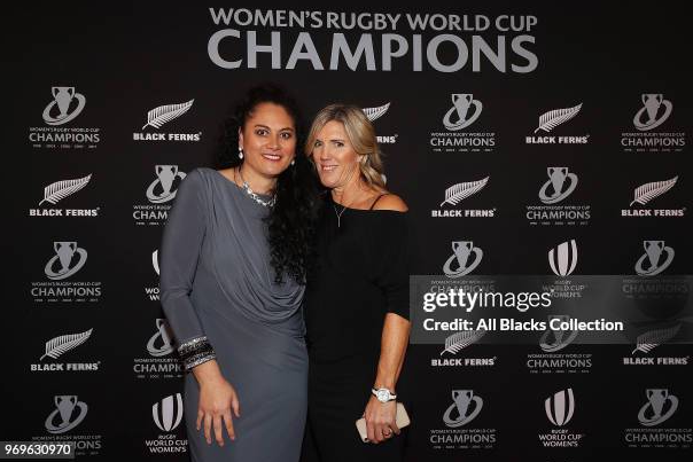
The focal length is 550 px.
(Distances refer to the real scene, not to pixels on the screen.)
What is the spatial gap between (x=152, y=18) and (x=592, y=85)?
2.70 m

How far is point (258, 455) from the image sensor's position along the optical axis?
5.87 ft

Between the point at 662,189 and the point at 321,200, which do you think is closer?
the point at 321,200

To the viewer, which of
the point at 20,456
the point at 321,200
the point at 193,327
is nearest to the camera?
the point at 193,327

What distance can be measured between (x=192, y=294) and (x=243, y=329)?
0.20 m

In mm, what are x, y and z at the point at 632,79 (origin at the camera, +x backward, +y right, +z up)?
(-3431, 1782, 943)

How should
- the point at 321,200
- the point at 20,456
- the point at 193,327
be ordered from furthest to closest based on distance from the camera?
1. the point at 20,456
2. the point at 321,200
3. the point at 193,327

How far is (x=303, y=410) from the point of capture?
6.20 ft

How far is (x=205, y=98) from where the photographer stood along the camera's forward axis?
128 inches

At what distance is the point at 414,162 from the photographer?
3.33 meters

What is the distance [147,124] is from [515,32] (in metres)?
2.29

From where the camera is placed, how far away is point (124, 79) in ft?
10.6

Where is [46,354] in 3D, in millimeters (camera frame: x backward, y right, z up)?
(-3191, -1738, -718)

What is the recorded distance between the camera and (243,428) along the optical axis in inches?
69.0

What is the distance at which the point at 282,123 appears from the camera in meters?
1.87

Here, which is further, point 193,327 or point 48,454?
point 48,454

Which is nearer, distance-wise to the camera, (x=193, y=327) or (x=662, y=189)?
(x=193, y=327)

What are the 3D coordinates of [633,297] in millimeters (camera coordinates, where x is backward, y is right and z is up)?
(-3406, 1777, -411)

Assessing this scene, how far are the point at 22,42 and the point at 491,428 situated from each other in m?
3.60

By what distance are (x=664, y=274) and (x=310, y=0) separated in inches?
108

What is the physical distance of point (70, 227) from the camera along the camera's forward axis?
3.21m

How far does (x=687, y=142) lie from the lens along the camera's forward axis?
344 centimetres

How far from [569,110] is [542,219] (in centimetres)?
70
